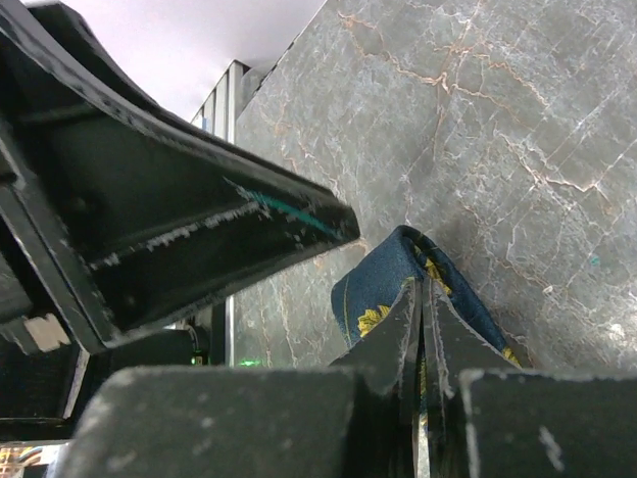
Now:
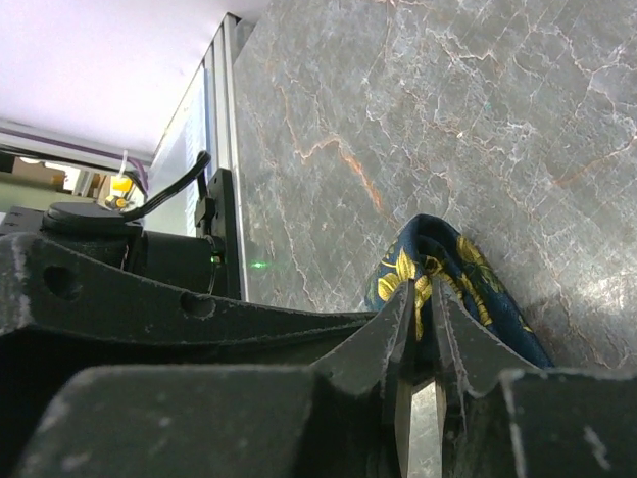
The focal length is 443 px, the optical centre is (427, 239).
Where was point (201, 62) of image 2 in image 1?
[200, 109]
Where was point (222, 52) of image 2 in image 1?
[225, 104]
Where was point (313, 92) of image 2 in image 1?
[334, 176]
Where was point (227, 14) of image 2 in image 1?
[234, 62]
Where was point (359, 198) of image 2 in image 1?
hidden
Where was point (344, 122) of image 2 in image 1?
[373, 224]
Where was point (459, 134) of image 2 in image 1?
[547, 288]
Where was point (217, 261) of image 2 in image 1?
[199, 363]
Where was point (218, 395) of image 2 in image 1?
on the gripper
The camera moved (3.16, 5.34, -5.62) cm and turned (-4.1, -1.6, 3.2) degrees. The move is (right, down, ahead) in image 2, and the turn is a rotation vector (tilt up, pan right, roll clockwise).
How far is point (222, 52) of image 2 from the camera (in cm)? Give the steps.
Same point in image 1: (225, 104)
Lens distortion: small
Corrected for the turn = (225, 104) rotated by (4.1, 1.6, -3.2) degrees = (227, 82)
Disparity in y = 82 - 52 = 30 px
Pixels from centre = 82 - 239 = -157 px
Depth = (focal length * move down - pixels from centre * move ahead) / disparity = (443 * 5.34 - (-157) * (-5.62)) / 30 = (2365.62 - 882.34) / 30 = 1483.28 / 30 = 49.4 cm
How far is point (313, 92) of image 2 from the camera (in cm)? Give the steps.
Same point in image 1: (334, 176)
Lens distortion: small
Corrected for the turn = (334, 176) rotated by (4.1, 1.6, -3.2) degrees = (341, 149)
Disparity in y = 149 - 92 = 57 px
Pixels from centre = 149 - 239 = -90 px
Depth = (focal length * move down - pixels from centre * move ahead) / disparity = (443 * 5.34 - (-90) * (-5.62)) / 57 = (2365.62 - 505.8) / 57 = 1859.82 / 57 = 32.6 cm
